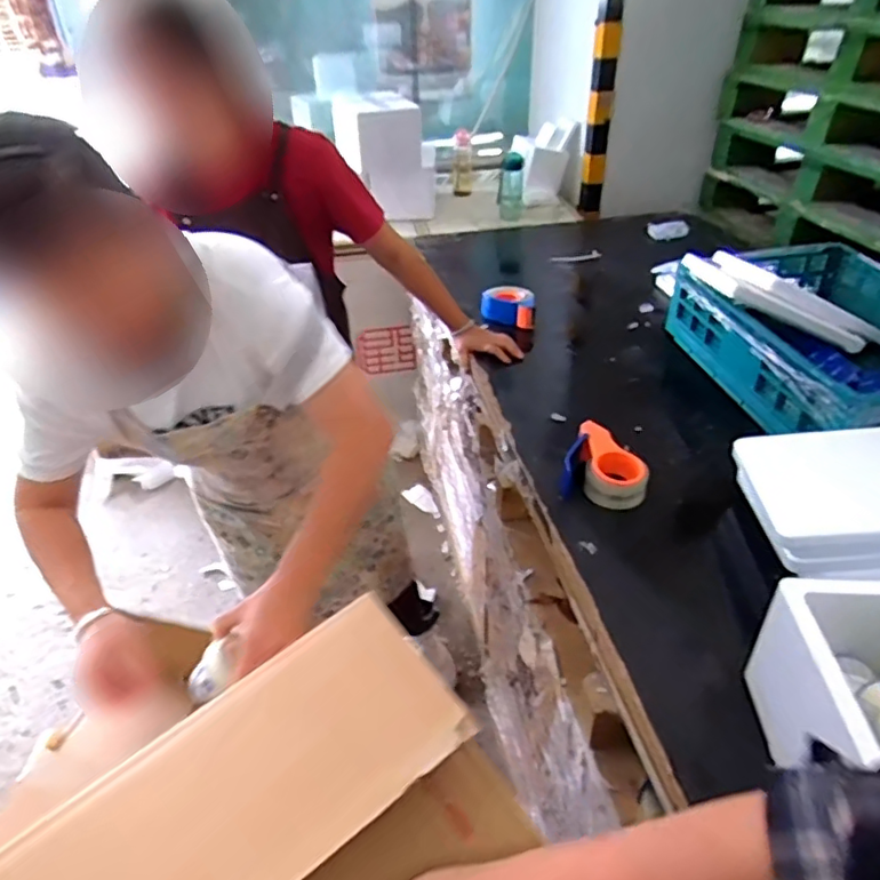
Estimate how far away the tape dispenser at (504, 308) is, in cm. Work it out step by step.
Endpoints: (480, 308), (535, 308)
Actual size ≈ 13.3 cm
Size in the image = 535 − 480 = 55 px
Focal length ≈ 650 px
Distance from the camera = focal length × actual size ÷ size in the image = 650 × 13.3 ÷ 55 = 157.2 cm
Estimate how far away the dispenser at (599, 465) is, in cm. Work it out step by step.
Endpoints: (564, 457), (649, 481)
Actual size ≈ 14.5 cm
Size in the image = √((649 − 564)² + (481 − 457)²) = 88 px
Distance from the camera = focal length × actual size ÷ size in the image = 650 × 14.5 ÷ 88 = 107.1 cm
